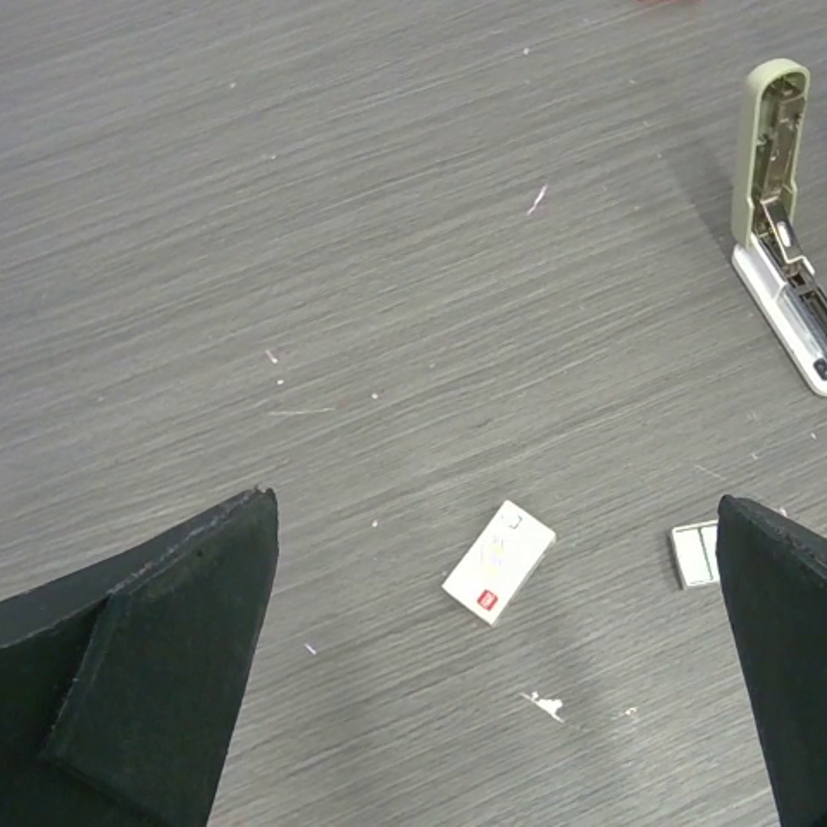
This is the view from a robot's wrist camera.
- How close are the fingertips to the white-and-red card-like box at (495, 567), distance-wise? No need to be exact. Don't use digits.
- two hundred twenty-three millimetres
